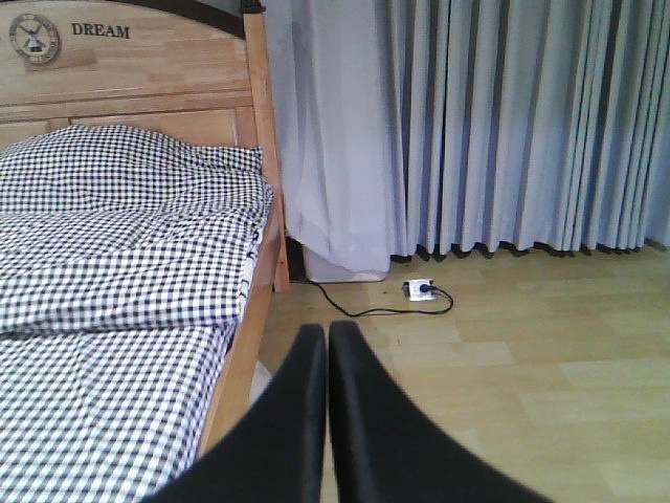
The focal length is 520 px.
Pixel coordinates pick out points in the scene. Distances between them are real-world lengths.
* **direct distance the spot at x=491, y=149–the spot at x=638, y=171:** 0.57 m
* **lens-to-spot at x=491, y=149 distance:** 2.05 m
* **depth reading for the spot at x=638, y=171:** 2.04 m
